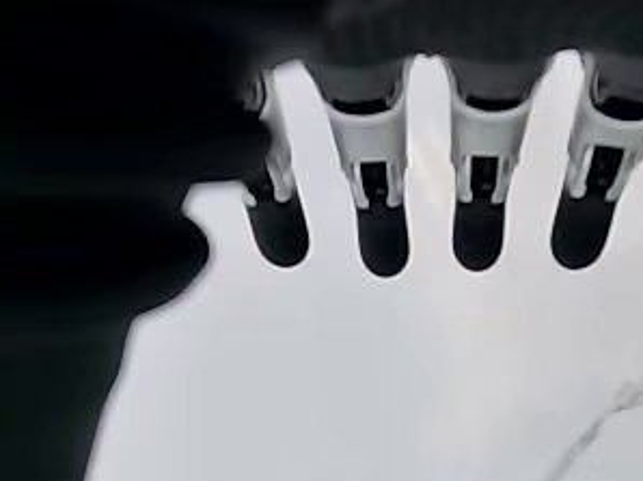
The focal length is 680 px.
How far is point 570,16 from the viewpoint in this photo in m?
0.09

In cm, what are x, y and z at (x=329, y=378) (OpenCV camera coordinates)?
(0.5, 10.1, 49.4)

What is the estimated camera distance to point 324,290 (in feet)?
1.69

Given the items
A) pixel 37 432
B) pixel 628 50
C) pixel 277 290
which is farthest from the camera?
pixel 277 290

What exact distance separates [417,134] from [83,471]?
0.48 m

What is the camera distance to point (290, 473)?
1.575 feet

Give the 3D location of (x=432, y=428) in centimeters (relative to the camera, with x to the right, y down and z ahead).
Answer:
(7.8, 13.2, 46.4)

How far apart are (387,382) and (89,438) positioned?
1.385 feet

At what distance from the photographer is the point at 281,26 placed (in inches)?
2.67

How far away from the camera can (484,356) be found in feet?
1.54

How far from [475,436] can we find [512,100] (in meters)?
0.35

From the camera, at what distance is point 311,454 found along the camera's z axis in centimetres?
48.0

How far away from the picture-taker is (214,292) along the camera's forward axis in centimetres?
53.6

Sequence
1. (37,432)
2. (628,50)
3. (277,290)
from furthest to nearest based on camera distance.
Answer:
(277,290), (628,50), (37,432)

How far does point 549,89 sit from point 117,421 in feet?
1.34

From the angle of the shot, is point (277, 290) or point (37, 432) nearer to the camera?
point (37, 432)

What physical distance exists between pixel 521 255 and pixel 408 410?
0.14 metres

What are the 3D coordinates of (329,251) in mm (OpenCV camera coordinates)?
(6, 9, 522)

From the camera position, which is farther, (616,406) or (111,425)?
(111,425)

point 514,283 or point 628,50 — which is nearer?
point 628,50

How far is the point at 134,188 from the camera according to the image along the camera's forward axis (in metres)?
0.07

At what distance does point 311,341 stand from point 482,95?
0.37 meters

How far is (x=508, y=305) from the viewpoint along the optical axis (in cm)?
47.6
